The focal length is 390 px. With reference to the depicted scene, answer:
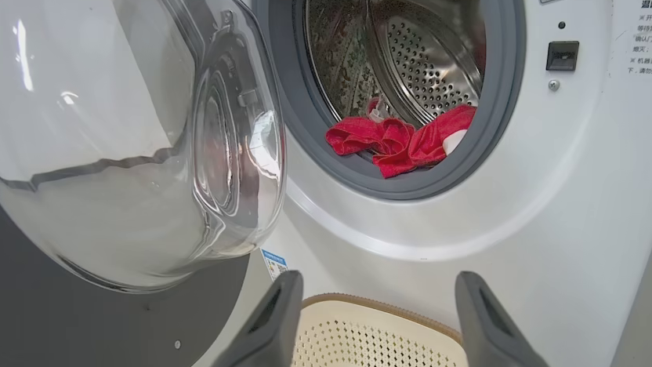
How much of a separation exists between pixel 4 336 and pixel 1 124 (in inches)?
4.65

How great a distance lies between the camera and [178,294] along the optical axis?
34.7 cm

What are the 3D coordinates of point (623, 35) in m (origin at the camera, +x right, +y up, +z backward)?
(0.203, 0.102, -0.261)

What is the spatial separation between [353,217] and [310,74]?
21.5 centimetres

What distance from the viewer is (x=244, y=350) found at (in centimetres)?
7.8

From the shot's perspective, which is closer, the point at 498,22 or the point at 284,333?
the point at 284,333

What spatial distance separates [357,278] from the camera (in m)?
0.585

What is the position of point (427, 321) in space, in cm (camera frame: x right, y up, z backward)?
(13.8, -19.0, -50.0)

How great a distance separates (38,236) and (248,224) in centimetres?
15.7

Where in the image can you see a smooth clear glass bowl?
(99, 119)

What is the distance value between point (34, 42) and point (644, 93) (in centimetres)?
39.4

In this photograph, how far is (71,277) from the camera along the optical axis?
260 mm

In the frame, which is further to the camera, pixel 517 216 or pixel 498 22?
pixel 517 216

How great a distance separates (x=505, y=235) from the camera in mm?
382

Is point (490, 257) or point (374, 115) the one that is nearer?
point (490, 257)

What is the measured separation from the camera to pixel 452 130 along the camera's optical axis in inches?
18.86

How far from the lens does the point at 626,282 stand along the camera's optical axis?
0.314 m

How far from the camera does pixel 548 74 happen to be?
32.0cm
